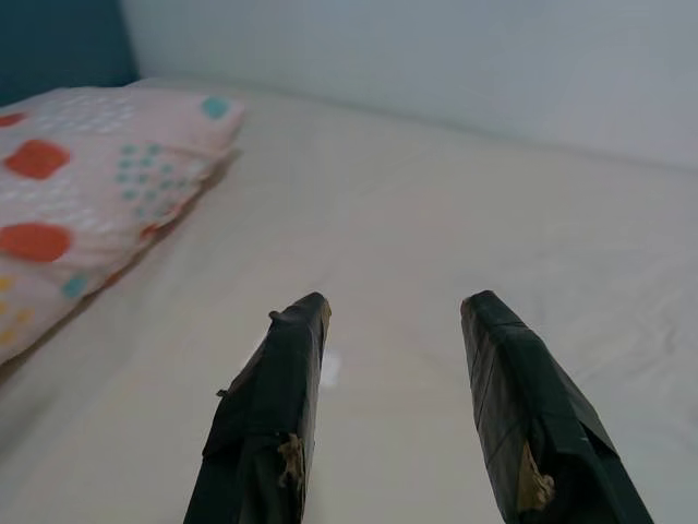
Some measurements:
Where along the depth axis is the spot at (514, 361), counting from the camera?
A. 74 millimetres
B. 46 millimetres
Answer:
A
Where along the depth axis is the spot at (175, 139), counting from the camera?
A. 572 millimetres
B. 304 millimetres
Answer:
A
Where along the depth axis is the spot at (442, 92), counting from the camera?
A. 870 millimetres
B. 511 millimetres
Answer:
A
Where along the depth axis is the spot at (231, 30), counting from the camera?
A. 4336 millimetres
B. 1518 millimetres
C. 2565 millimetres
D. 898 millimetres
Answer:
D
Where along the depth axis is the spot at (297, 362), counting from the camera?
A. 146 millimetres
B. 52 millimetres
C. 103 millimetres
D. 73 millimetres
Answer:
D
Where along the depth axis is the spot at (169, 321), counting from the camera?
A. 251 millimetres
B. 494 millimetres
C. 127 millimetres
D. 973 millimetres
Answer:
B
